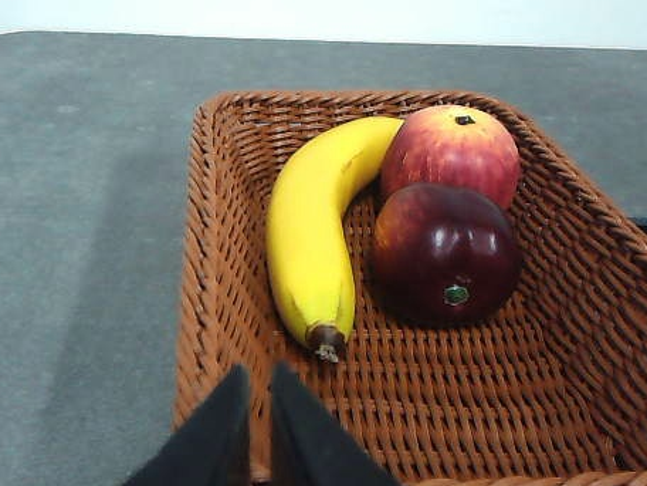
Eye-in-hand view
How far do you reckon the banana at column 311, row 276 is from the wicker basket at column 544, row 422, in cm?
10.7
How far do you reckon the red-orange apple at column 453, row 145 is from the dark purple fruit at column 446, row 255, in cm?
7.3
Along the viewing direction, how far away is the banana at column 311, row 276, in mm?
269
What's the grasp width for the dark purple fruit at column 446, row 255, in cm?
6.2
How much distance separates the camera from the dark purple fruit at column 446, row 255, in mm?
270
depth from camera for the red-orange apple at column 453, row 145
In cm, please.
31.8
